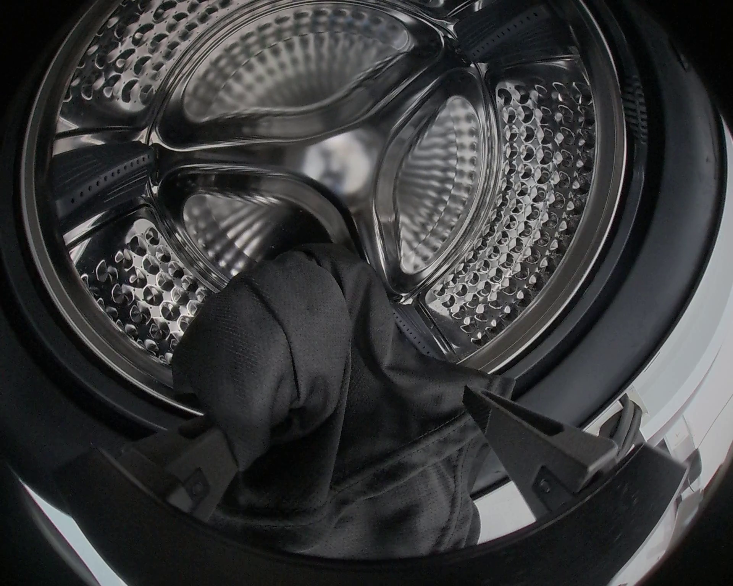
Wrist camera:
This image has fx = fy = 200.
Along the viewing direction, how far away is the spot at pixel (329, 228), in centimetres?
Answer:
Maybe 24.3 cm.
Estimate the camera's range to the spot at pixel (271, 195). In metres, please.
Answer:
0.204 m, roughly.
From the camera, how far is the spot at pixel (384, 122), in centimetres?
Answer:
17.5 cm or so.
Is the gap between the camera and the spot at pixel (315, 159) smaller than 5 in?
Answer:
No.
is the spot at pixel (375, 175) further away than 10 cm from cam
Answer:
Yes.
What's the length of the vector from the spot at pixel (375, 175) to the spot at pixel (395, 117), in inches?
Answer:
2.8 in or so.
